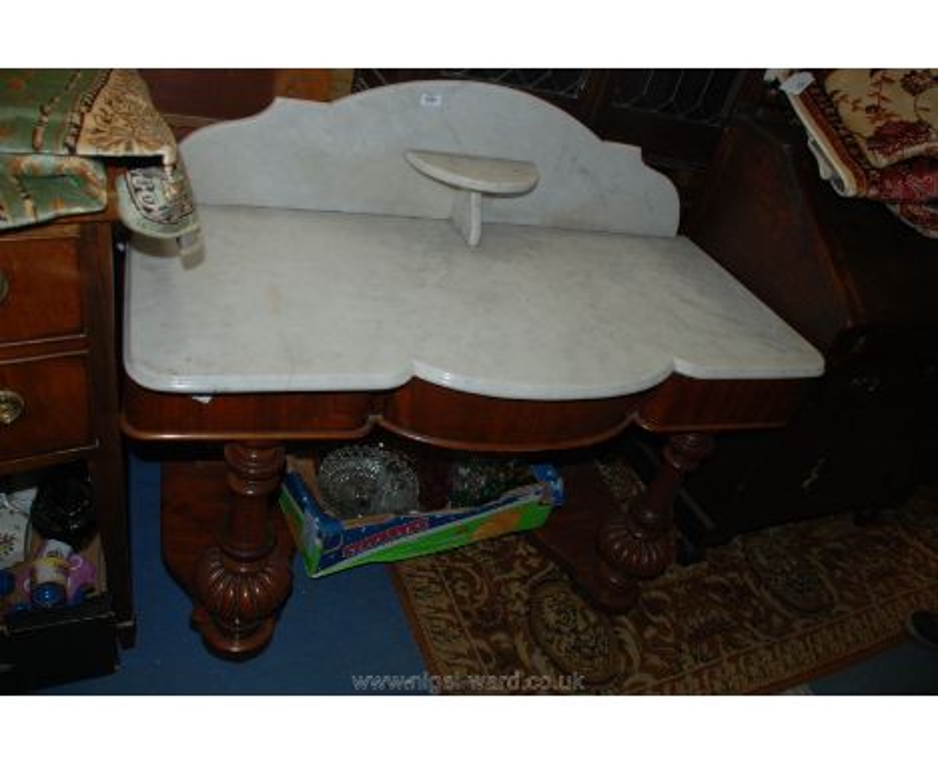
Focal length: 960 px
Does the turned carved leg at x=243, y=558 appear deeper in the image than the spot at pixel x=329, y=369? Yes.
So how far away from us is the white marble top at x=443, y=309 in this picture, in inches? 65.9 in.
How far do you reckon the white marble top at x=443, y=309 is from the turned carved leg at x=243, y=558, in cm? 59.4 cm.
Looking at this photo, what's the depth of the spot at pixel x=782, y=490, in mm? 2270 mm.
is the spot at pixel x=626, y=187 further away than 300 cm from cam No.
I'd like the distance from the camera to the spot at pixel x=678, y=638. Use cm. 222.1 cm.
